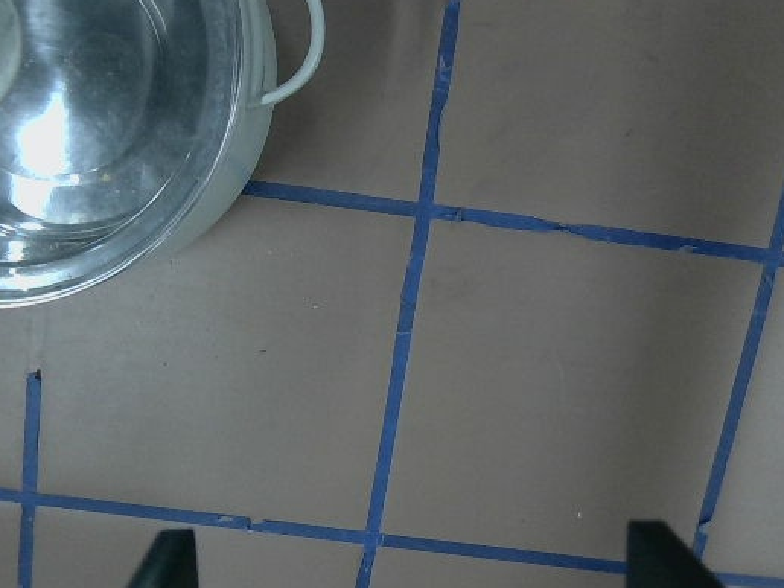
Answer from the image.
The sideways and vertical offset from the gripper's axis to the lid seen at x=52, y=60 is eighteen centimetres left and fifteen centimetres up.
